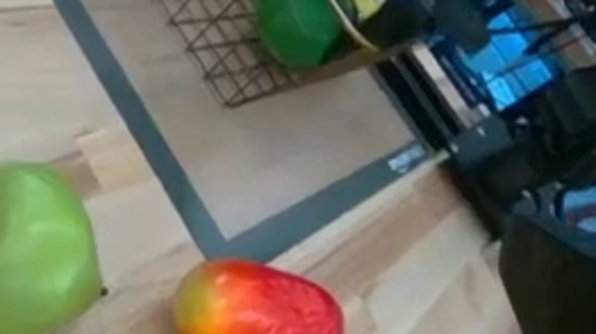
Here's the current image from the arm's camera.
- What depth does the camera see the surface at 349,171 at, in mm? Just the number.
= 651
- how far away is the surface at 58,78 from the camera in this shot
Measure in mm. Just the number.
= 427
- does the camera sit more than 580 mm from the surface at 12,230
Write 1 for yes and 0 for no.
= 0
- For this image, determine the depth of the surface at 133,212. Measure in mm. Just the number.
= 419
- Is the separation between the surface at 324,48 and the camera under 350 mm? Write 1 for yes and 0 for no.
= 0
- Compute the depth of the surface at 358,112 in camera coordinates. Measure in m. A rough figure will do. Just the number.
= 0.73
